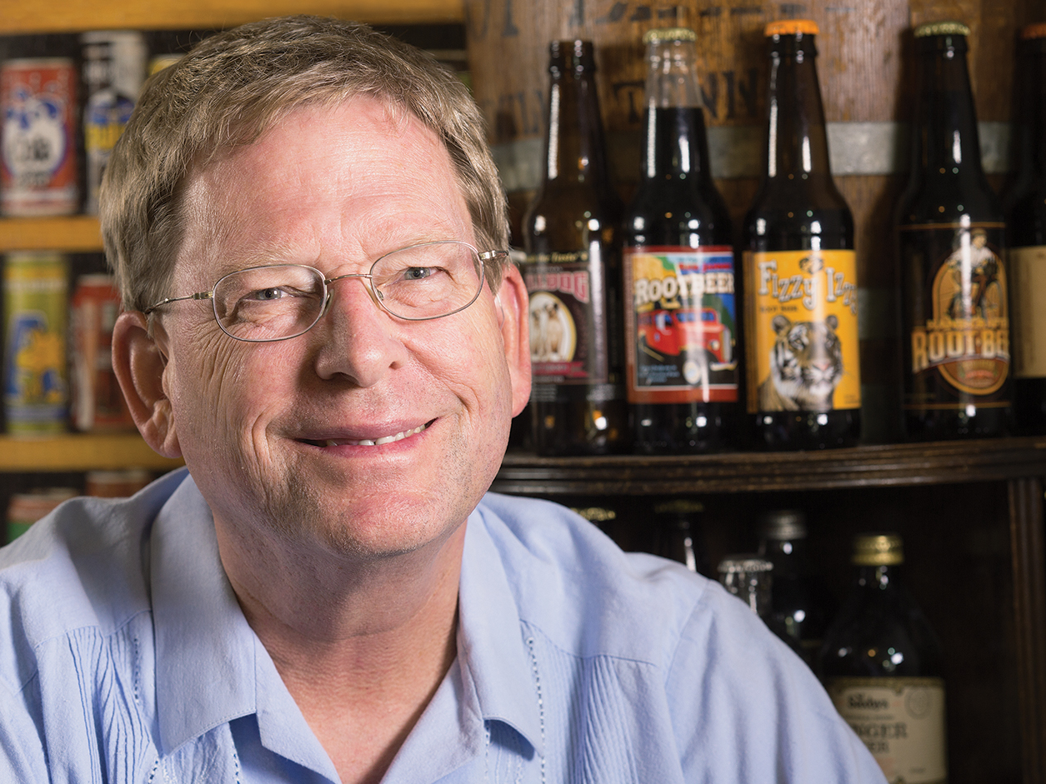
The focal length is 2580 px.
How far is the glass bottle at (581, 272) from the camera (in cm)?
139.0
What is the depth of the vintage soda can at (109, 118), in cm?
166.9
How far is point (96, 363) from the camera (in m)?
1.68
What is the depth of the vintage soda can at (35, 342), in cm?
168.8
